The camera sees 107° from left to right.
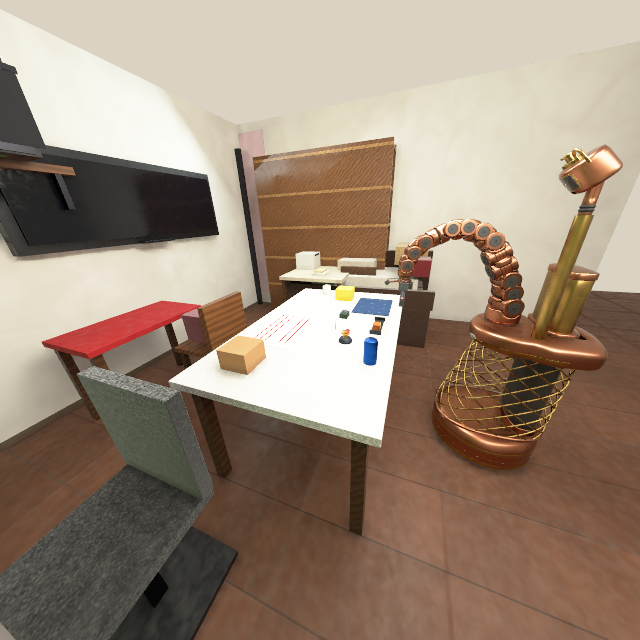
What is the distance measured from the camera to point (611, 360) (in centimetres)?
228.4

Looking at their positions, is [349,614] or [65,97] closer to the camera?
[349,614]

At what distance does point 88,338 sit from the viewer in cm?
156.4

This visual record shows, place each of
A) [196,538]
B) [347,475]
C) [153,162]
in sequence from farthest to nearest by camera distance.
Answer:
[153,162], [347,475], [196,538]

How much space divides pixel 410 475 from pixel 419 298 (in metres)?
1.631

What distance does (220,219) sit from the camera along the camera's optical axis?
317.1 centimetres

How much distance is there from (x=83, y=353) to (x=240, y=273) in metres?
2.462

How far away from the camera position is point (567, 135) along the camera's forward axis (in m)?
2.238

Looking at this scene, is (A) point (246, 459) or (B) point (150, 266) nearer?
(A) point (246, 459)

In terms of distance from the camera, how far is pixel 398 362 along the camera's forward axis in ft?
7.825

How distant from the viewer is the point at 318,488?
130.6cm

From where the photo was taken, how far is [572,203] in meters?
2.403

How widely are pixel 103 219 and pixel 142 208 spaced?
1.167 ft

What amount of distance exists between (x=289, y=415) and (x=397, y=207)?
2958mm

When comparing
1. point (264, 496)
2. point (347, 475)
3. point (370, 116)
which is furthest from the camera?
point (370, 116)

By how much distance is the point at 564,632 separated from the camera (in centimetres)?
83.3

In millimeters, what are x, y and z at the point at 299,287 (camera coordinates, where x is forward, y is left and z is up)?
(2872, 251, 399)

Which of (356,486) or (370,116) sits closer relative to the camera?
(356,486)

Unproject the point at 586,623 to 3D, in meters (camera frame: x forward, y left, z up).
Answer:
(0.849, -0.967, -1.101)

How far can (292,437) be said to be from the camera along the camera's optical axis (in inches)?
63.62

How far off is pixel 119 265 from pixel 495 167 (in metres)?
3.886

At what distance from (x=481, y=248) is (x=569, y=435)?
4.768ft

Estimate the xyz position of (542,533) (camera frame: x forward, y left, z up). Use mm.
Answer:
(1089, -1035, -993)
